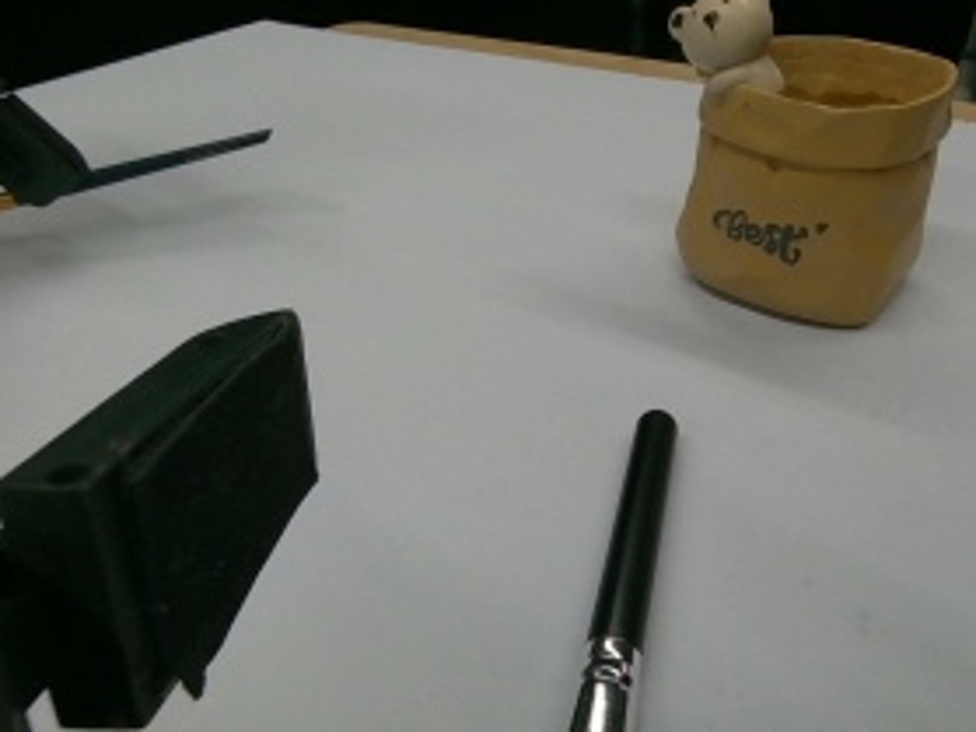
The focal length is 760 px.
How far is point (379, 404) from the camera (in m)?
0.234
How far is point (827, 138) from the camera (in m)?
0.217
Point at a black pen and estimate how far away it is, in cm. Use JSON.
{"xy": [620, 618], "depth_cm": 15.6}
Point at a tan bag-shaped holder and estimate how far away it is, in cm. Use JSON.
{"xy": [816, 162], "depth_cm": 22.1}
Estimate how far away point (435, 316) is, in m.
0.273
